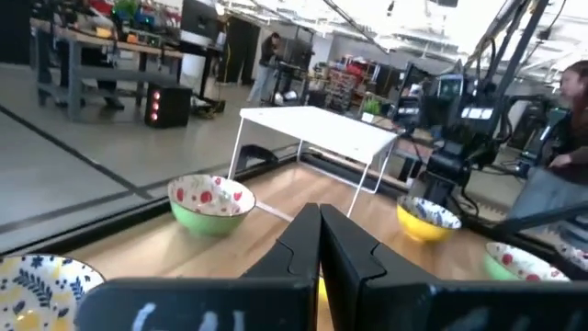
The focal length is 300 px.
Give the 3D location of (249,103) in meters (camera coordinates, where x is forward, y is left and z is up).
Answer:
(4.496, 0.703, 0.979)

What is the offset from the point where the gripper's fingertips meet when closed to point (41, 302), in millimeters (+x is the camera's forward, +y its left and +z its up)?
(122, 210, -87)

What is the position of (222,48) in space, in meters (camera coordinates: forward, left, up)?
(4.120, 1.017, 1.666)

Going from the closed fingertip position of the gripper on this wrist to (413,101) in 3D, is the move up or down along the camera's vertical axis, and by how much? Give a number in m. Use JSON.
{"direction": "up", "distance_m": 0.154}

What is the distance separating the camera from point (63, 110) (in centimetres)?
314.3

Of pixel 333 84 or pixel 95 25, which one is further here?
pixel 333 84

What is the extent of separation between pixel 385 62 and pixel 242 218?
4.26 meters

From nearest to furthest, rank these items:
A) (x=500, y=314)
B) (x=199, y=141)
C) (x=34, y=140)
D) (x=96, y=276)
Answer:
(x=500, y=314)
(x=96, y=276)
(x=34, y=140)
(x=199, y=141)

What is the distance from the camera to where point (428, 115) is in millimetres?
536

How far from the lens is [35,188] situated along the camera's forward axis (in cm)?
180.1

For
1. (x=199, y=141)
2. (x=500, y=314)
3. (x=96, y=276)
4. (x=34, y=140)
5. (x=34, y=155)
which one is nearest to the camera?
(x=500, y=314)

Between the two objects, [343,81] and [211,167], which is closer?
[211,167]

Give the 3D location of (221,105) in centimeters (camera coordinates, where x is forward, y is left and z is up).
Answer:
(449.3, 112.0, 95.1)

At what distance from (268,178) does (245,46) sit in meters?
4.15

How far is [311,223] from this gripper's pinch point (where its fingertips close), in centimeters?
2.4

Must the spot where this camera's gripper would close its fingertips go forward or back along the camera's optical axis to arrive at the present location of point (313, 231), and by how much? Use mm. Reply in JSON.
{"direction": "back", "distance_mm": 29}

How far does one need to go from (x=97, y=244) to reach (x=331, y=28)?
14.547 feet

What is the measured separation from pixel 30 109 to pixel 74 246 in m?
3.60

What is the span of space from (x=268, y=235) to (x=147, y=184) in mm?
2035

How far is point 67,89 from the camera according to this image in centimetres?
317.6

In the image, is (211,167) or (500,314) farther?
(211,167)

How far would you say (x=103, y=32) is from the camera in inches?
98.81

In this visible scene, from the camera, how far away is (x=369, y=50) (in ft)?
13.68

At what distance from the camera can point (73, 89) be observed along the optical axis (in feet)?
9.64

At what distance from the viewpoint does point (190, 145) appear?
3.19m

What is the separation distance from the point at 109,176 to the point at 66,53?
1.86 meters

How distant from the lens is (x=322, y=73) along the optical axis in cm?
422.2
